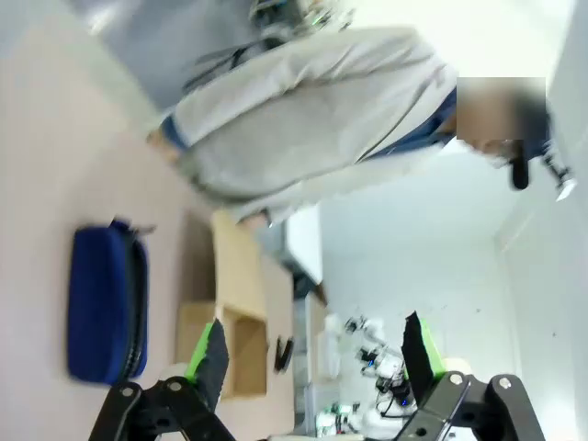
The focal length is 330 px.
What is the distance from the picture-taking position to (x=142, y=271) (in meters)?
0.40

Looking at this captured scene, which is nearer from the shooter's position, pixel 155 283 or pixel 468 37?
pixel 155 283

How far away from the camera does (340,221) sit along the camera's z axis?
116.66 inches

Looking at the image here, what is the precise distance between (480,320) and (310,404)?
6.830ft

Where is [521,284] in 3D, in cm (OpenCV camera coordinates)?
(213.2, 55.3, 258.8)

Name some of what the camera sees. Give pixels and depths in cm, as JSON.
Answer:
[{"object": "box", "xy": [246, 361], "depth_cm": 75.8}, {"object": "stapler", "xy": [283, 353], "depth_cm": 107.2}]

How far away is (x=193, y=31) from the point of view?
6.727 ft

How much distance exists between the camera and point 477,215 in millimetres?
2762

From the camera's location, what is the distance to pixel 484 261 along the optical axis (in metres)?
3.08

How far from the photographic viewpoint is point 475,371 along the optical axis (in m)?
2.74

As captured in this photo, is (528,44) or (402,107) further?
(528,44)

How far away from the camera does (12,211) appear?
0.972ft

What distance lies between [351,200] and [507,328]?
2091 mm

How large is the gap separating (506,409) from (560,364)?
284.0 cm

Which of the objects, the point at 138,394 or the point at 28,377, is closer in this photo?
the point at 138,394

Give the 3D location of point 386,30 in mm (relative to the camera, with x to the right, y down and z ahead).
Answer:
(198, -419, 613)

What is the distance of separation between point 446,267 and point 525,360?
129.7 cm

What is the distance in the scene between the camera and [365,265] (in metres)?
3.49
